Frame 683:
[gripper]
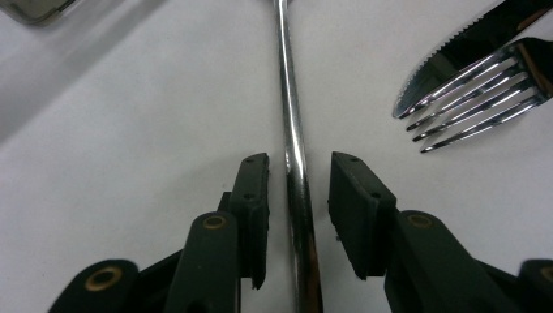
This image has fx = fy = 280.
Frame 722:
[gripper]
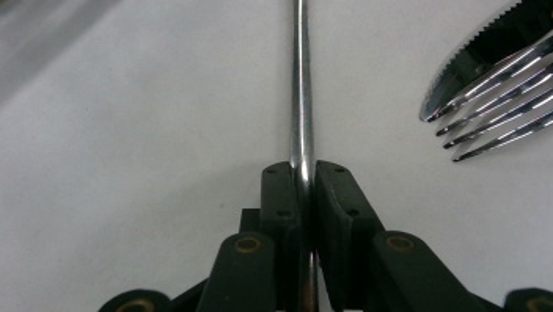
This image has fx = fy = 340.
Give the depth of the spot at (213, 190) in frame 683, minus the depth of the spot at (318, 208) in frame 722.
0.8 inches
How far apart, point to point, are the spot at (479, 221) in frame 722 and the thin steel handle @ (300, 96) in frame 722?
About 2.9 inches
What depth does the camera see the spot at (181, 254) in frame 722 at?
About 4.1 inches
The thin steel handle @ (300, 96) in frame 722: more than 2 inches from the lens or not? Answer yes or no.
Yes
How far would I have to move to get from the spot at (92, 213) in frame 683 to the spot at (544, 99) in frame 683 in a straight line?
About 6.7 inches
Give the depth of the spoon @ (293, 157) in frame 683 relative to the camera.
About 4.3 inches
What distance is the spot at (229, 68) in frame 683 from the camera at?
About 4.5 inches
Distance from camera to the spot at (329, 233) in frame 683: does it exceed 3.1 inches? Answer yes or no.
Yes
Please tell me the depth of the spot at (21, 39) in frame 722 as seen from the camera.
About 4.3 inches
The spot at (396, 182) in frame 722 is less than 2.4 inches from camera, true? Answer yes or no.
No
